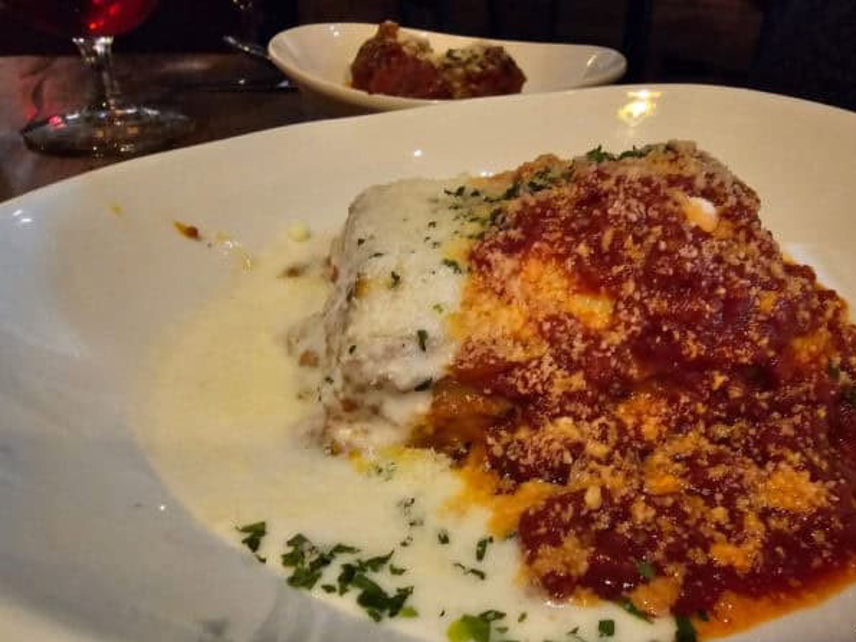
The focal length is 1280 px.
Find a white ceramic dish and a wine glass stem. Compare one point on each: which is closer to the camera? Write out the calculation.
White ceramic dish: at (344, 41), depth ≈ 61.2 cm
Wine glass stem: at (99, 71), depth ≈ 55.5 cm
Compare the depths: 55.5 < 61.2
Answer: wine glass stem
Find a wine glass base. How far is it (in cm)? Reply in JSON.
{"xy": [107, 131], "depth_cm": 53.9}
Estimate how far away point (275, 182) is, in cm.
44.8
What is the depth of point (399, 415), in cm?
36.7
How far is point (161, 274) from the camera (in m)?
0.407
